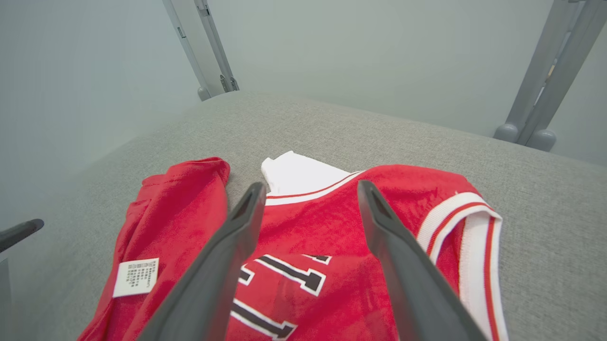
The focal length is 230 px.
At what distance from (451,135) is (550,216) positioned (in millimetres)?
145

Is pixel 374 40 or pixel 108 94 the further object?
pixel 108 94

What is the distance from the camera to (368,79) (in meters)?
0.620

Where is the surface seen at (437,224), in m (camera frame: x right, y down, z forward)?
(0.096, 0.039, 0.165)

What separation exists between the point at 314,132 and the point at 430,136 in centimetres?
15.8

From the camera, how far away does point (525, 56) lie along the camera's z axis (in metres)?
0.404

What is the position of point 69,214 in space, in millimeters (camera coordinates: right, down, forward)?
(-319, 63, 308)

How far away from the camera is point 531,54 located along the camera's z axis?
397 millimetres

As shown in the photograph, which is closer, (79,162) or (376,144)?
(376,144)

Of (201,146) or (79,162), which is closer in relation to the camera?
(201,146)

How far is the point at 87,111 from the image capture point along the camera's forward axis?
27.22 inches

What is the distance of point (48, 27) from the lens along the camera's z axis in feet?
1.799

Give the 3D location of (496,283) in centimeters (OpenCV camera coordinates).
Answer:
(12.8, 7.6, 15.0)

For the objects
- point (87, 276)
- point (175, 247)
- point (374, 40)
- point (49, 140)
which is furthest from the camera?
point (49, 140)

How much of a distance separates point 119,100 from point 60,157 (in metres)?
0.243

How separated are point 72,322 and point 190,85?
890 millimetres

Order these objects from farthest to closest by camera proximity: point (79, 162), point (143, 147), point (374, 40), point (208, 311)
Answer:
point (79, 162)
point (374, 40)
point (143, 147)
point (208, 311)

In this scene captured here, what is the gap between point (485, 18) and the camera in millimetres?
408

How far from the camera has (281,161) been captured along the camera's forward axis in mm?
272

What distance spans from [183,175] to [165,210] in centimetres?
3.7

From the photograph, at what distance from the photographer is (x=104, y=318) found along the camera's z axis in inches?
6.62

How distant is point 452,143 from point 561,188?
112 mm

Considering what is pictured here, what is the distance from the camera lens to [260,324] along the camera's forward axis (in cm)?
13.8
